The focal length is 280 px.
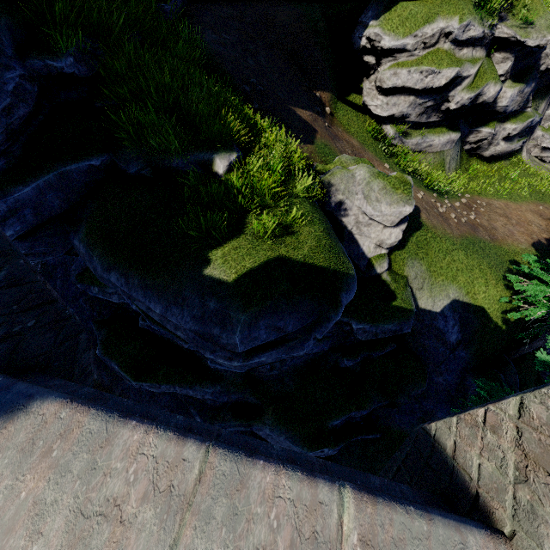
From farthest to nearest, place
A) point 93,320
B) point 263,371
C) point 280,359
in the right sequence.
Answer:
point 93,320, point 263,371, point 280,359

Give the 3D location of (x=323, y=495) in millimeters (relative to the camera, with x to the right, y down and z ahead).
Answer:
(204, 928, 1157)

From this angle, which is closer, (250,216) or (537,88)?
(250,216)

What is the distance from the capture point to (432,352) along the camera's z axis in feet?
39.3

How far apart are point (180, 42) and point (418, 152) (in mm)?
13114

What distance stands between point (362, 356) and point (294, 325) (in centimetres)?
632

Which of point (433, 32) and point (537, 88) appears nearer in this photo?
point (433, 32)

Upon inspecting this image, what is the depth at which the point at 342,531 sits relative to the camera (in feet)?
3.60

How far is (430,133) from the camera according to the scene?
50.5ft

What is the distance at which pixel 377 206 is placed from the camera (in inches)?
344

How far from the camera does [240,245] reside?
5.73 metres

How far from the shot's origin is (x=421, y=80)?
41.1 ft

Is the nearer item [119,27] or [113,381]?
[119,27]

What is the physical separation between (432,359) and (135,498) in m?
13.5

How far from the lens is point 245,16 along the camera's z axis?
12211 mm

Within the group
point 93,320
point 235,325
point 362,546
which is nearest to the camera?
point 362,546

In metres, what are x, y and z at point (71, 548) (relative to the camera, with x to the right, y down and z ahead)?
(-0.72, 0.96, 0.97)

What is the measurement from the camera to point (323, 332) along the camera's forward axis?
5973 millimetres

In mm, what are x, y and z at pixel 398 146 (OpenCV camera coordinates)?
(6975, -7267, 15555)

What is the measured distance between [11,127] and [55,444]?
7.04 m

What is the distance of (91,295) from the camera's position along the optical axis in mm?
10508

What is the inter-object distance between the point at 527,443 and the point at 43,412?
6.97 feet

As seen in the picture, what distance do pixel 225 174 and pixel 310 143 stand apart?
5864mm
